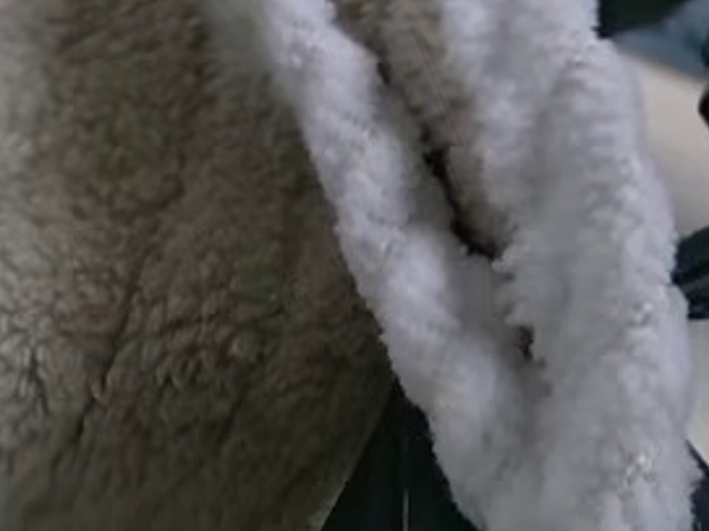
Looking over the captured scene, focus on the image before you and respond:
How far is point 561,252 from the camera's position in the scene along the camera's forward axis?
0.066 m

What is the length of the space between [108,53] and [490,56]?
1.52 inches

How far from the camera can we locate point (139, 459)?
9.0 centimetres

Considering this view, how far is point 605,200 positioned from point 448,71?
1.6 cm

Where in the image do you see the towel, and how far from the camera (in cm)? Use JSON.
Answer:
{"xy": [95, 430], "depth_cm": 8.9}

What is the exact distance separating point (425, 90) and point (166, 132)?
29mm

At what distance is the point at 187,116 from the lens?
0.308ft

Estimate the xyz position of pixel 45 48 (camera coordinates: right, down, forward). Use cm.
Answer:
(-2.8, -1.9, 9.4)

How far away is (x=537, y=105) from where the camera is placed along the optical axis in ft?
0.231

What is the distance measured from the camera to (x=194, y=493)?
0.091m

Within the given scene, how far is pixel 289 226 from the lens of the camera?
0.299ft

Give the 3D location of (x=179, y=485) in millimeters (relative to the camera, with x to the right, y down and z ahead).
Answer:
(-15, 19, 91)

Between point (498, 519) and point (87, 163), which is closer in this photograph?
point (498, 519)

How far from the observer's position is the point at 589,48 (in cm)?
7.2

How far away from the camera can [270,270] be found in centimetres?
9.0

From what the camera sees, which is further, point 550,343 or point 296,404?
point 296,404
